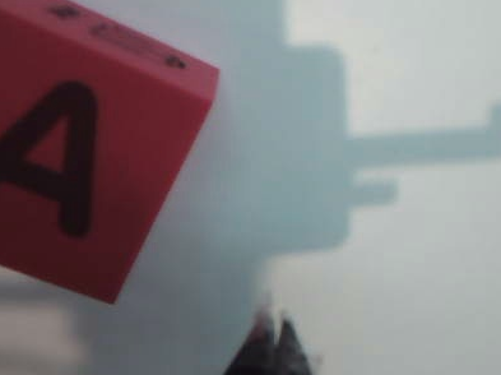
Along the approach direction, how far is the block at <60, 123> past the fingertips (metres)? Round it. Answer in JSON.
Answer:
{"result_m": 0.03}
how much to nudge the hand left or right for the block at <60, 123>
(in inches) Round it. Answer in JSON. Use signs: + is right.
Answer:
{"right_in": -2}
